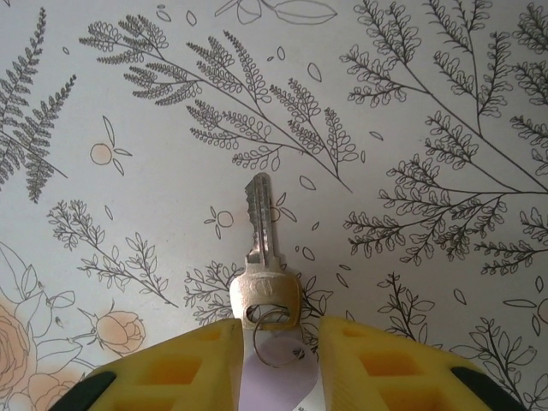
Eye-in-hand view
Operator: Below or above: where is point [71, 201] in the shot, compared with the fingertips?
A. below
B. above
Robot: B
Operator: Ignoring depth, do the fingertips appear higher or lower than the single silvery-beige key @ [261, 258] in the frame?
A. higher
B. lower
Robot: B
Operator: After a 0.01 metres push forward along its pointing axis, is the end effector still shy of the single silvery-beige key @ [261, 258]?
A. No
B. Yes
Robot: B
